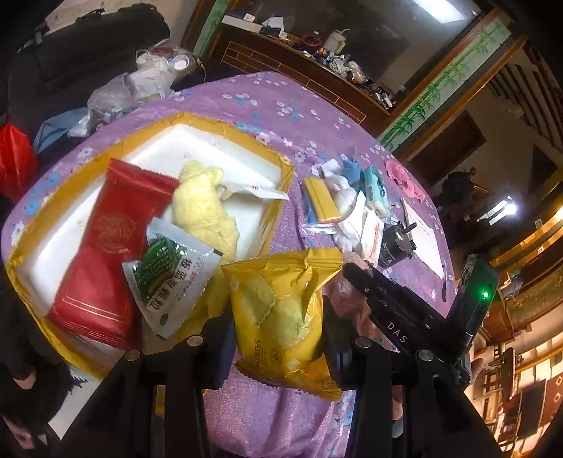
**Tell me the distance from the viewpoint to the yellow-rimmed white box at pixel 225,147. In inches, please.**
11.0 inches

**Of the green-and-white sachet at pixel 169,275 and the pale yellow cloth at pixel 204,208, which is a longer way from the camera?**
The pale yellow cloth

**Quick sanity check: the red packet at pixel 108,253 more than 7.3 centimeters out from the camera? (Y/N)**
Y

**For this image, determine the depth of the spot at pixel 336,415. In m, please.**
0.167 meters

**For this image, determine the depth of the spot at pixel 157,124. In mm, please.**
214 millimeters

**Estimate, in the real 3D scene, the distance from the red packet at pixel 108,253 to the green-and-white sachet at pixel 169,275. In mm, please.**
55 millimeters

